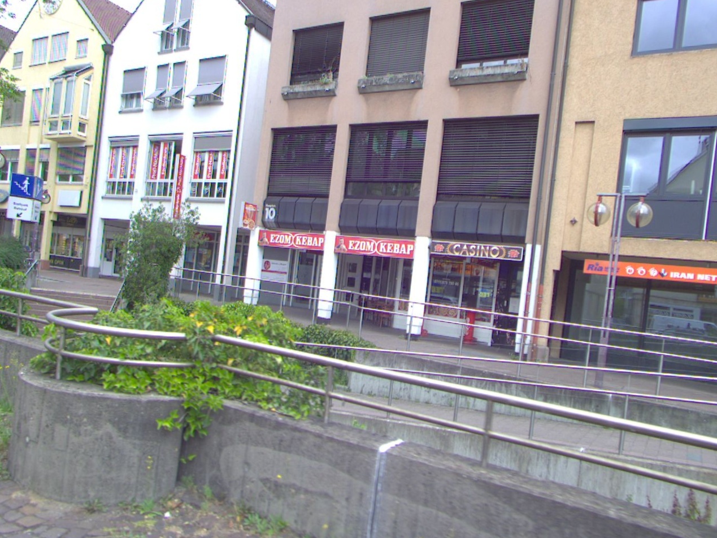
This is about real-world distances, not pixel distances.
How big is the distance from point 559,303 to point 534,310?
254cm

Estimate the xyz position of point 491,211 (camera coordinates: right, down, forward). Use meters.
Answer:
(3.73, -1.53, 15.59)

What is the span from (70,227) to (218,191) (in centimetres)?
1489

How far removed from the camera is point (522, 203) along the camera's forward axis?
15.4 metres

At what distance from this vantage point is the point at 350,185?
18904 mm

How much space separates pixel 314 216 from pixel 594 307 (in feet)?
30.2

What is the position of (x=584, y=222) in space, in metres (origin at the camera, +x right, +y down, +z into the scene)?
(5.79, -1.13, 14.26)

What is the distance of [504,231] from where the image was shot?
50.3 feet

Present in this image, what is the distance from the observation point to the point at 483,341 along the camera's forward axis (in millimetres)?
17889

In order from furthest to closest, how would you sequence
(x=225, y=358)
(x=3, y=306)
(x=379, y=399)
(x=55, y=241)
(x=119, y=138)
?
(x=55, y=241)
(x=119, y=138)
(x=379, y=399)
(x=3, y=306)
(x=225, y=358)

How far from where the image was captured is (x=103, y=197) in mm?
29141

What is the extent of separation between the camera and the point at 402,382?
12.9m

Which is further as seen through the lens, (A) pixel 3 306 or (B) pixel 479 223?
(B) pixel 479 223

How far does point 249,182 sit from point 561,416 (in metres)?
17.6

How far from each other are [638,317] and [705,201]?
389cm

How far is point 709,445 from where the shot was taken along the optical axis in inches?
373

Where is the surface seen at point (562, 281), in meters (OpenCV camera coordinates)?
(6.18, 0.36, 16.80)

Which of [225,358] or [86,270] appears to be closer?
[225,358]

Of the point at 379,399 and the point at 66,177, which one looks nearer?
the point at 379,399

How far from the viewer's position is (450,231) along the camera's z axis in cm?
1618

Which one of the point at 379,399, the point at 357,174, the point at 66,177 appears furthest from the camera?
the point at 66,177

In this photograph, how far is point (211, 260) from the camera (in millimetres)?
28871

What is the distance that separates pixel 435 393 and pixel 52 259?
103ft
